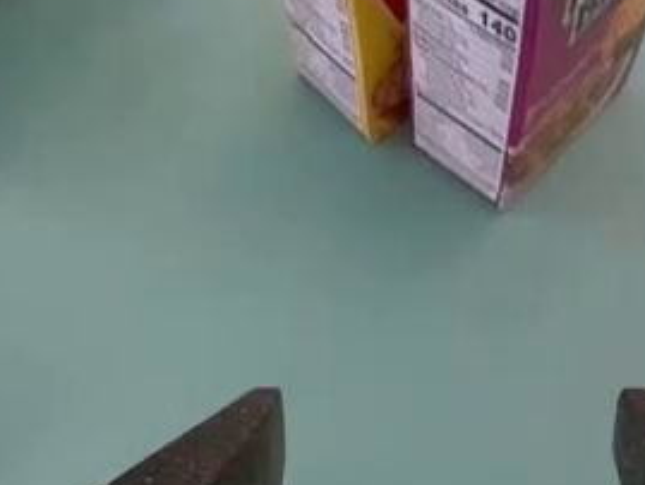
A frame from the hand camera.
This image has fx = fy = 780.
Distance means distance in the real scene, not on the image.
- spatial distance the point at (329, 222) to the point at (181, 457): 192mm
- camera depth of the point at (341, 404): 244mm
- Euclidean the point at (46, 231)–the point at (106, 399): 68mm
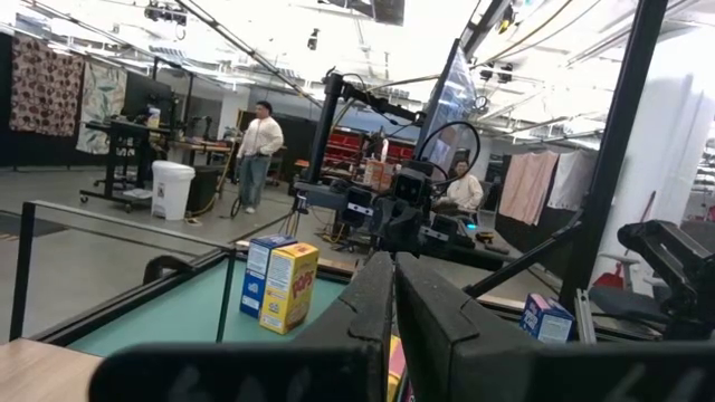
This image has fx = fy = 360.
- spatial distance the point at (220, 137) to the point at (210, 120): 280mm
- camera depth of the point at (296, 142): 4978mm
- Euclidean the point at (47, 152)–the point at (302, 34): 3492mm
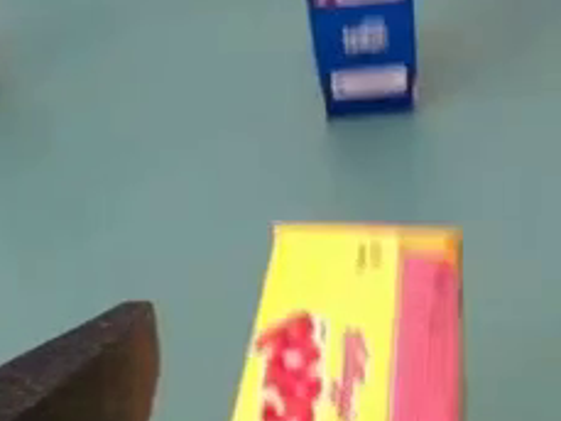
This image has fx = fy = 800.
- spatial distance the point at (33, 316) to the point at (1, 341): 15mm
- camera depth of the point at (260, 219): 336mm
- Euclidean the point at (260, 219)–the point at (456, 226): 81mm
